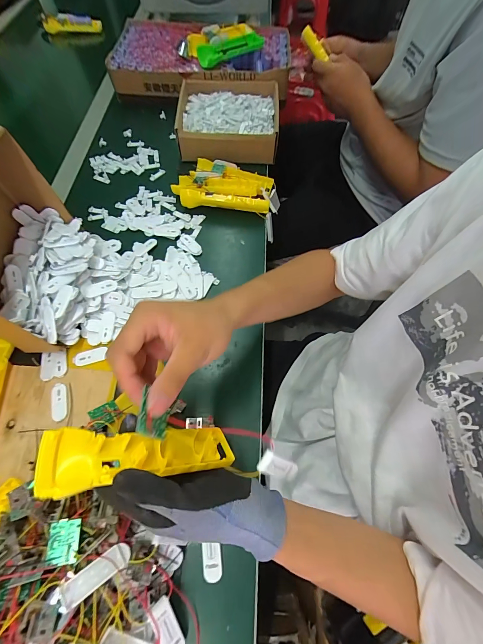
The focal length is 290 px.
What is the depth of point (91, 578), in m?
0.257
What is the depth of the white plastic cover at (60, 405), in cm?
38.4
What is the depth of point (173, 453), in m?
0.243
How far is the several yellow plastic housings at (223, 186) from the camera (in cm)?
57.0
